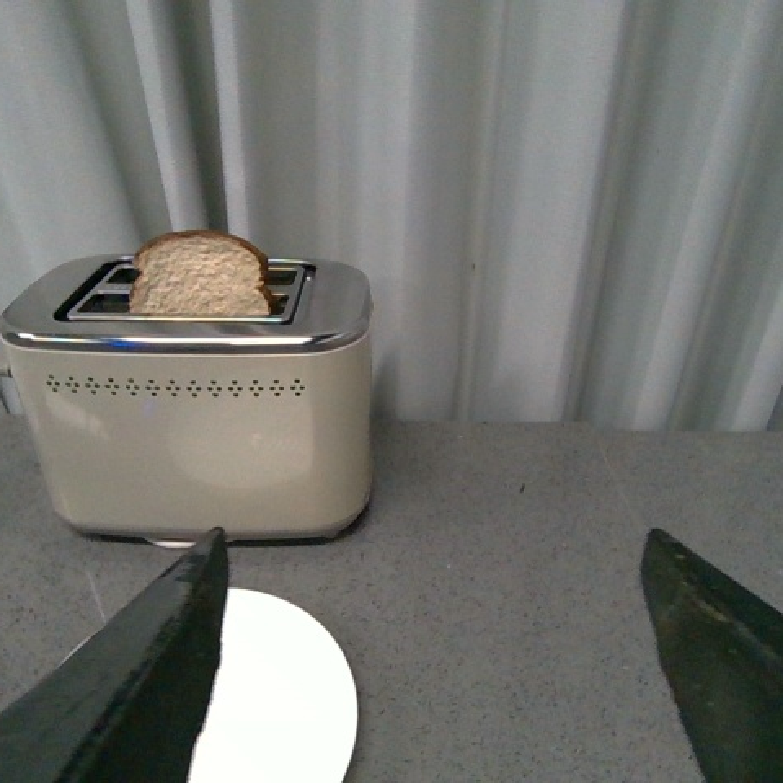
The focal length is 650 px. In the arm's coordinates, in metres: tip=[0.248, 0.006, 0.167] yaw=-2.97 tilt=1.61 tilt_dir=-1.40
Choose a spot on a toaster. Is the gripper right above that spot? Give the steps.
Toaster: at (178, 428)
Spot straight below the gripper: below the image
Offset right in the image ~ -0.141 m
Offset up in the image ~ 0.299 m
Image right, in the arm's axes = (cos(yaw), sin(yaw)) = (cos(-2.97), sin(-2.97)) = (-0.985, -0.171)
Image up, in the arm's axes = (-sin(yaw), cos(yaw)) = (0.171, -0.985)
Move = offset right * image right + offset up * image up = -0.141 * (-0.985, -0.171) + 0.299 * (0.171, -0.985) = (0.190, -0.270) m
Target = tip + move = (0.248, 0.006) + (0.190, -0.270) = (0.438, -0.264) m
Distance to move = sqrt(0.190**2 + (-0.270)**2) = 0.330 m
Lined up (within 0.02 m)? 0.330 >= 0.02, so no
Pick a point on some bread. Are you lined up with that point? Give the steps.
Bread: at (196, 273)
Spot straight below the gripper: below the image
Offset right in the image ~ -0.129 m
Offset up in the image ~ 0.353 m
Image right, in the arm's axes = (cos(yaw), sin(yaw)) = (cos(-2.97), sin(-2.97)) = (-0.985, -0.171)
Image up, in the arm's axes = (-sin(yaw), cos(yaw)) = (0.171, -0.985)
Move = offset right * image right + offset up * image up = -0.129 * (-0.985, -0.171) + 0.353 * (0.171, -0.985) = (0.187, -0.326) m
Target = tip + move = (0.248, 0.006) + (0.187, -0.326) = (0.435, -0.320) m
Distance to move = sqrt(0.187**2 + (-0.326)**2) = 0.376 m
Lined up (within 0.02 m)? 0.376 >= 0.02, so no
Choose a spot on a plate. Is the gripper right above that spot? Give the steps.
Plate: at (283, 708)
Spot straight below the gripper: below the image
Offset right in the image ~ -0.065 m
Offset up in the image ~ 0.176 m
Image right, in the arm's axes = (cos(yaw), sin(yaw)) = (cos(-2.97), sin(-2.97)) = (-0.985, -0.171)
Image up, in the arm's axes = (-sin(yaw), cos(yaw)) = (0.171, -0.985)
Move = offset right * image right + offset up * image up = -0.065 * (-0.985, -0.171) + 0.176 * (0.171, -0.985) = (0.094, -0.162) m
Target = tip + move = (0.248, 0.006) + (0.094, -0.162) = (0.342, -0.156) m
Distance to move = sqrt(0.094**2 + (-0.162)**2) = 0.187 m
Lined up (within 0.02 m)? 0.187 >= 0.02, so no
